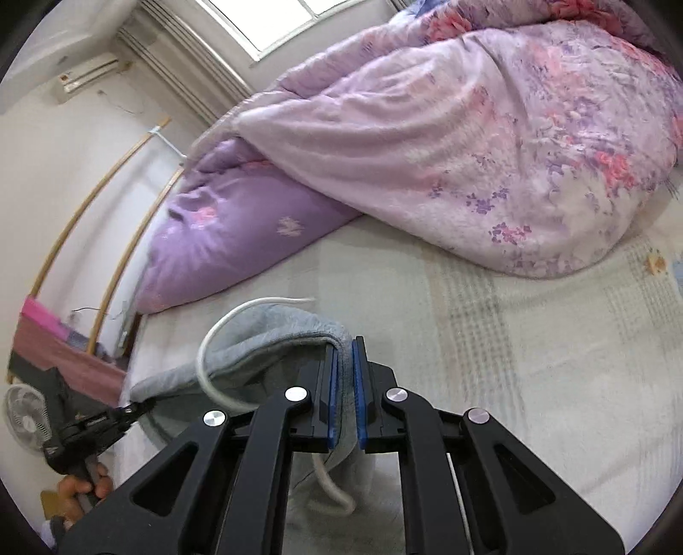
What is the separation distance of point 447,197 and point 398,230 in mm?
91

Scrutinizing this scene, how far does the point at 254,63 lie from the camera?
6.435 feet

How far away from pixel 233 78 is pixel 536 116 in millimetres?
2911

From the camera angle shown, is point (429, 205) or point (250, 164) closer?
point (429, 205)

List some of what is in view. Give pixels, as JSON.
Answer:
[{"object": "drawstring", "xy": [200, 362]}, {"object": "fan", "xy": [26, 414]}]

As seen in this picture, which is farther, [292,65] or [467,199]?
[292,65]

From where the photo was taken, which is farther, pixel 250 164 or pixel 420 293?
pixel 250 164

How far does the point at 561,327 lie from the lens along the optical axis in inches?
7.02

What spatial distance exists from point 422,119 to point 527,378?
1.099 feet

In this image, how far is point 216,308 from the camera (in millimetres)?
513

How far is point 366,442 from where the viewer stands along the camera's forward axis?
66 millimetres

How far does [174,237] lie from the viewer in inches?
25.10

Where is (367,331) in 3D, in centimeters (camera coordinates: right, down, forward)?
(3.1, 6.3, 30.6)

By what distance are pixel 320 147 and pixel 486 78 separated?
0.293 m

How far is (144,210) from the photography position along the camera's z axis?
1743 mm

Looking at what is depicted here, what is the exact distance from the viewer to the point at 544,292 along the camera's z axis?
0.204 metres

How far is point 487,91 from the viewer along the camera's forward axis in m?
0.254

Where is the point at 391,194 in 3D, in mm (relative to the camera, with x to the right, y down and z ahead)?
(67, -112, 334)
